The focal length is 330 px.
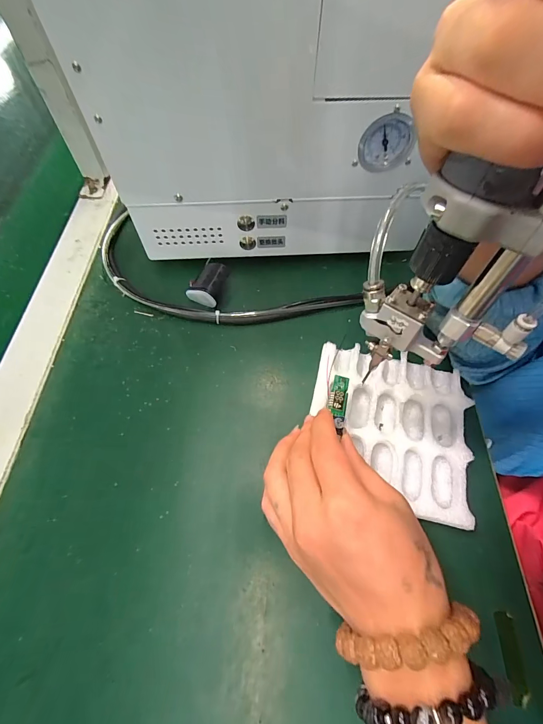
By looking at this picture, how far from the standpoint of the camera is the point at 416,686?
158 mm

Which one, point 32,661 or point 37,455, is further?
point 37,455

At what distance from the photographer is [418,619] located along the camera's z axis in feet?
0.541

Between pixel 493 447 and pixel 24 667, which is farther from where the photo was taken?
pixel 493 447

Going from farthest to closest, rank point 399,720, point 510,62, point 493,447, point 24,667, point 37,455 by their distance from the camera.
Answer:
1. point 493,447
2. point 37,455
3. point 24,667
4. point 399,720
5. point 510,62

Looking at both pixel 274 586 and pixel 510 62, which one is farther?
pixel 274 586

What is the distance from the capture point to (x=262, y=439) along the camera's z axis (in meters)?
0.285

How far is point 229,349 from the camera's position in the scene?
327mm

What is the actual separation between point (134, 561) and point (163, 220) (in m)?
0.297

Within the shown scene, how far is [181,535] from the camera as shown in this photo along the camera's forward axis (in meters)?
0.248

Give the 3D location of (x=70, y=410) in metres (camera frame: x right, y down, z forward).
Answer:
(-0.181, 0.044, 0.296)

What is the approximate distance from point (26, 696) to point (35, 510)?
110 mm

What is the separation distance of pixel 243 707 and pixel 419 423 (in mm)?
230

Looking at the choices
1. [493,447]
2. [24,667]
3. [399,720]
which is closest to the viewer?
[399,720]

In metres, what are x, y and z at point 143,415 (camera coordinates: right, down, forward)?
(-0.115, 0.048, 0.295)

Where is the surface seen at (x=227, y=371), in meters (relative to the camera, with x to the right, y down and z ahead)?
(-0.042, 0.009, 0.314)

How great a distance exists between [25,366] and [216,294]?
7.63 inches

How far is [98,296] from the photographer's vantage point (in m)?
0.361

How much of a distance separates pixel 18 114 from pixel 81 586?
28.12 inches

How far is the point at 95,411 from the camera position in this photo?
29.6cm

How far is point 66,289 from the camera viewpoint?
36.2cm

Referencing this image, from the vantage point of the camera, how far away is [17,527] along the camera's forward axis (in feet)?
0.821

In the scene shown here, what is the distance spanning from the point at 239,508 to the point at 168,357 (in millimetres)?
156
